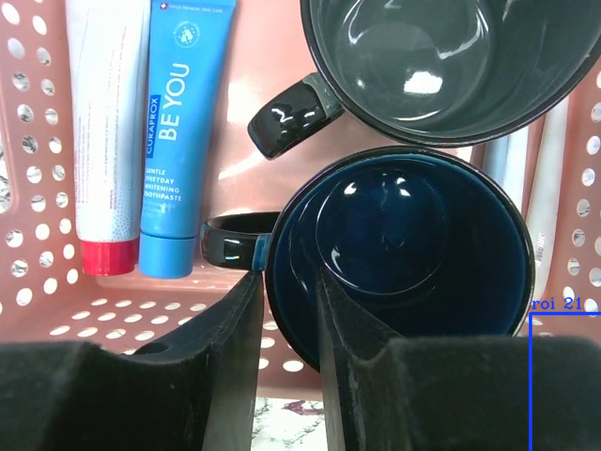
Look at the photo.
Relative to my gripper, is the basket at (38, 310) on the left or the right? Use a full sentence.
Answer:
For alignment with the basket at (38, 310), the direction of travel is left.
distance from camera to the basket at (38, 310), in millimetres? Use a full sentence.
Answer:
The z-distance from the camera to the basket at (38, 310) is 187 mm.
